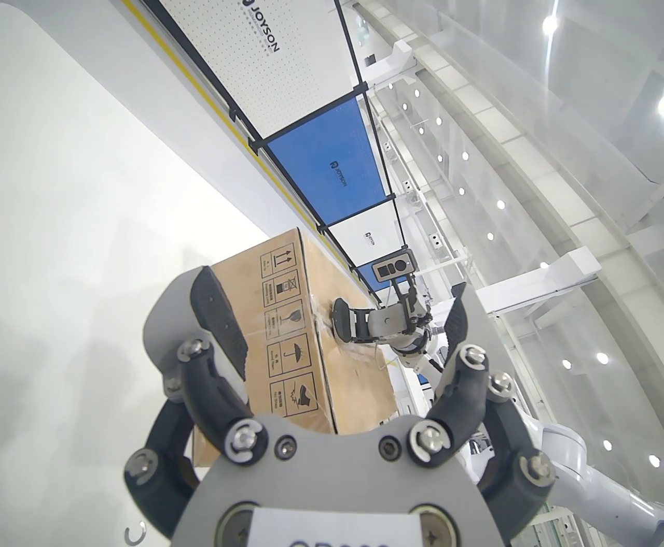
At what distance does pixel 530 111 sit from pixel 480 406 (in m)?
6.749

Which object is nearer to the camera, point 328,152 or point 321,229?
point 328,152

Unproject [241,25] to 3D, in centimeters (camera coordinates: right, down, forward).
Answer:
(-66.8, -169.4, 156.7)

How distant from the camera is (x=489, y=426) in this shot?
75 millimetres

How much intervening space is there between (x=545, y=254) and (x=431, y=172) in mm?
3510

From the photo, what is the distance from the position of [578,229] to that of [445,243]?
2.869 meters

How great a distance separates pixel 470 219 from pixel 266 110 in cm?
630.9

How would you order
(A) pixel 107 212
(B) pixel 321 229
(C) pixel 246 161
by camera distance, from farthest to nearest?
(B) pixel 321 229
(C) pixel 246 161
(A) pixel 107 212

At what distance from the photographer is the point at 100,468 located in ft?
0.571

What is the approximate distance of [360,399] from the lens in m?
0.299

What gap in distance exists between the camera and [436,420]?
0.065 m

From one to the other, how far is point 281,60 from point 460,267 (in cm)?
651.7

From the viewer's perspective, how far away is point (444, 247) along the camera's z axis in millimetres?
6852

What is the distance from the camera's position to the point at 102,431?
18.5 cm

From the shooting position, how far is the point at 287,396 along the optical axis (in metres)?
0.235

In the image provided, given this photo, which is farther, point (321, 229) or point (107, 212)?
point (321, 229)

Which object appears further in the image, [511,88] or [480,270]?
[480,270]

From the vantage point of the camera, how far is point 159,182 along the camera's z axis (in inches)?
13.24

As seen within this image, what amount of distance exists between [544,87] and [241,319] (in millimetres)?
6464

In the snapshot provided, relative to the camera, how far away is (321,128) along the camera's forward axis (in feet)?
7.660

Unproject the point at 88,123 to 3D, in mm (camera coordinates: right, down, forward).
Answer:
(-288, -174, 261)

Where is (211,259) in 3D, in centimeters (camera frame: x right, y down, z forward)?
(-20.0, -2.2, 38.5)

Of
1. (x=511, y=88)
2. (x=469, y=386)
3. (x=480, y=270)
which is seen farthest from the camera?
(x=480, y=270)
